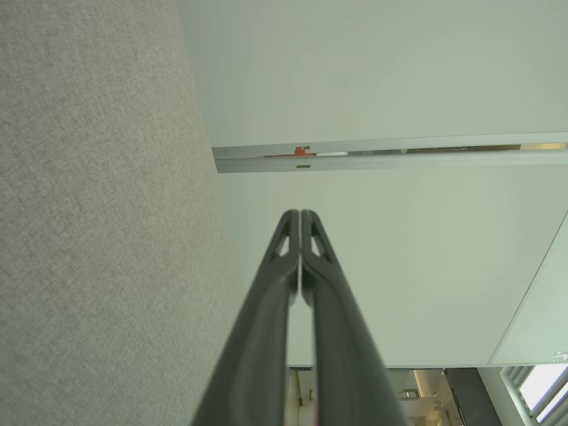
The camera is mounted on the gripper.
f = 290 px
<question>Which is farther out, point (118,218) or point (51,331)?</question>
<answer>point (118,218)</answer>
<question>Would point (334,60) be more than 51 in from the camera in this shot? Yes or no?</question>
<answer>No</answer>
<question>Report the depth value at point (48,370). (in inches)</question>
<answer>6.2</answer>
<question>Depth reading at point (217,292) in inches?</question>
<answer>16.0</answer>
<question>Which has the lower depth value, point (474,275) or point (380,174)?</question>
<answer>point (380,174)</answer>
